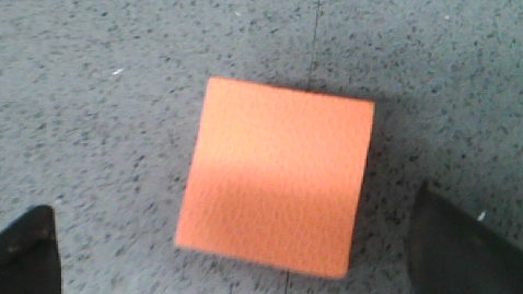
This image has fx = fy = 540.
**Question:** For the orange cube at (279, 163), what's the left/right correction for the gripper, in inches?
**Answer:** 0.6 in to the right.

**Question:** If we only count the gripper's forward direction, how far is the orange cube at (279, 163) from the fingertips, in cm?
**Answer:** Roughly 7.0 cm.

